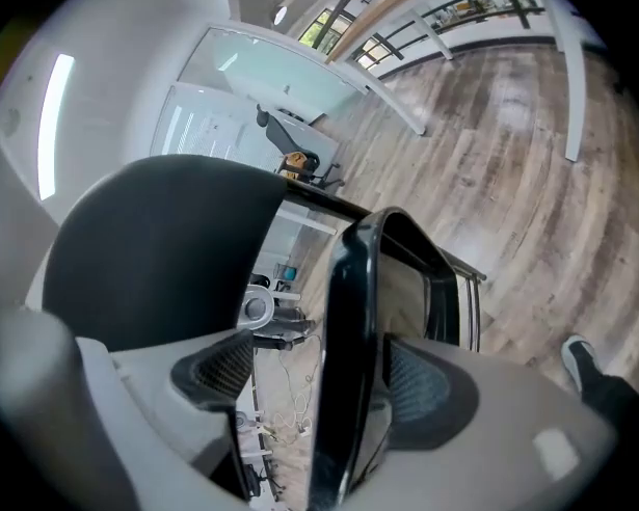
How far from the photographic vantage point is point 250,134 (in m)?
1.563

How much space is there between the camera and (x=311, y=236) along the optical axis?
6.732 ft

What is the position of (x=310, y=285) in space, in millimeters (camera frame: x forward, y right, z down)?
(1766, -106, 339)

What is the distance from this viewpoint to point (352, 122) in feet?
5.744

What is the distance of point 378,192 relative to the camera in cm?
112.6

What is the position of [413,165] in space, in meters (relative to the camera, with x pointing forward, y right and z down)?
(0.873, 0.627, -0.600)

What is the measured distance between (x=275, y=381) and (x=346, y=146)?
11.385 ft

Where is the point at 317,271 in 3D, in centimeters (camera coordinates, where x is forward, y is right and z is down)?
(169.3, -2.2, 17.6)

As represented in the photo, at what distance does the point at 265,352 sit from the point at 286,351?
1053 millimetres

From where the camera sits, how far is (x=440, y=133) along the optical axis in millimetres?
695

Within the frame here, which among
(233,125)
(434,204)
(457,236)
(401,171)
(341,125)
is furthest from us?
(341,125)

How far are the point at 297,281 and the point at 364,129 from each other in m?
2.082

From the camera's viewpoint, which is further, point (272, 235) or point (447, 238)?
point (272, 235)

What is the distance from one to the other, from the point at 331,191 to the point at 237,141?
1363 millimetres

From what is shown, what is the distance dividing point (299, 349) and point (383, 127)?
2484mm

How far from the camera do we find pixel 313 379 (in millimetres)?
1275

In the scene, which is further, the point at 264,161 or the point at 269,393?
the point at 269,393

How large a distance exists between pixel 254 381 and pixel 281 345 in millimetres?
2093

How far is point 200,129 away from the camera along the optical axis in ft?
4.319

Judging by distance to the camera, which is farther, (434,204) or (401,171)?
(401,171)

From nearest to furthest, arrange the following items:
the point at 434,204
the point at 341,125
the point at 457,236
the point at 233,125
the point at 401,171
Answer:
the point at 457,236
the point at 434,204
the point at 401,171
the point at 233,125
the point at 341,125

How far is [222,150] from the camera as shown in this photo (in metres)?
1.551

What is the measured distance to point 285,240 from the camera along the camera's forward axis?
2534 millimetres
